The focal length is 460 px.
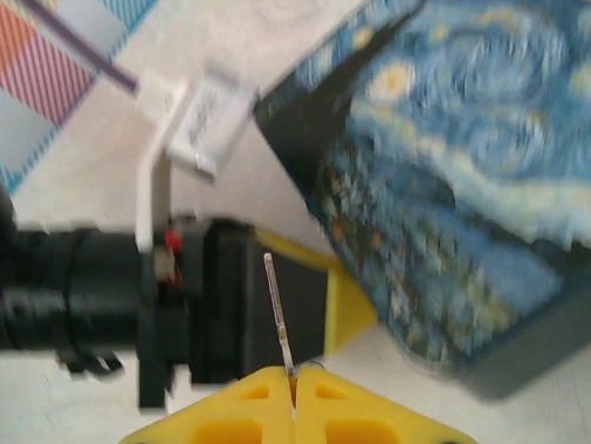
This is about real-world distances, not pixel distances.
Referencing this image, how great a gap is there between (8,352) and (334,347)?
5.12 inches

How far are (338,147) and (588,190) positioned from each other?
0.10 m

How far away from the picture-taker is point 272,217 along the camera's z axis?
0.31m

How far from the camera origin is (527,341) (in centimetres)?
14.0

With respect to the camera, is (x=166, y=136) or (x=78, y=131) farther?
(x=78, y=131)

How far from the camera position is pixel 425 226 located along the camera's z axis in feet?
0.53

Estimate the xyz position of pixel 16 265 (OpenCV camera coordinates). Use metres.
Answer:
(-0.110, 0.017, 0.178)

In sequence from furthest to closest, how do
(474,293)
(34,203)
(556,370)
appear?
(34,203), (556,370), (474,293)

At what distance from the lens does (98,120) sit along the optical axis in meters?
0.54

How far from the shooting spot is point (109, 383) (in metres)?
0.32

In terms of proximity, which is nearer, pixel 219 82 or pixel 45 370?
pixel 219 82

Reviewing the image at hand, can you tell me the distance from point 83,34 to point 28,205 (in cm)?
25.9

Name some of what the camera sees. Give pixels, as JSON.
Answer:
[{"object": "key", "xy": [277, 311]}]

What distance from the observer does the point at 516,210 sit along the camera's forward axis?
14.6 centimetres

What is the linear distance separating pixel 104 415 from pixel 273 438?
294mm

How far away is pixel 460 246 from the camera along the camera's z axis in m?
0.15

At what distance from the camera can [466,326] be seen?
139 mm

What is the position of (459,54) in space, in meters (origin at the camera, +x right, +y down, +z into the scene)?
(0.066, -0.068, 0.186)
